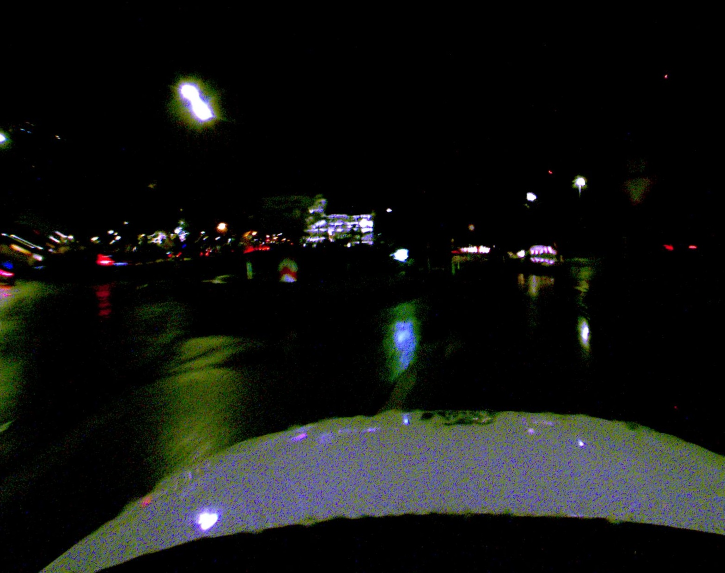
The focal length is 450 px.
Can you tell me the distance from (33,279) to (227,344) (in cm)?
4013

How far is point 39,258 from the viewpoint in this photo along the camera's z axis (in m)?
40.8

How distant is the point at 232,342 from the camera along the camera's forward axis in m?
7.87

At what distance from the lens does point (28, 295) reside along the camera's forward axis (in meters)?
40.6

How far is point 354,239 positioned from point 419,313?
976 inches

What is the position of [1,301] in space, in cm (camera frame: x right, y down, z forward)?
(-2627, 78, 3982)

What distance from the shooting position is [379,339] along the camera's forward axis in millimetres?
7309

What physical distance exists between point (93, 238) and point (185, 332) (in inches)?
1509

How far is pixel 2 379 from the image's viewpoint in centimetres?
647

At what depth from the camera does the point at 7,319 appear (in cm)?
4014

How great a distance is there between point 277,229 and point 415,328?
6803mm

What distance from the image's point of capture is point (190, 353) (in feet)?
23.7

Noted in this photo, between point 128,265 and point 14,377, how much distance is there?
22.9 m

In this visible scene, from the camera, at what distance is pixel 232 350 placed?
24.4ft

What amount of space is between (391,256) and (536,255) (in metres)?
10.8

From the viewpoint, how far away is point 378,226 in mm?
34163

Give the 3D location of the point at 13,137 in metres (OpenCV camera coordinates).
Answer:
(-25.59, -11.24, 38.53)

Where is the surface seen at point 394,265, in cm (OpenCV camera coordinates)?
(210, -136, 2874)
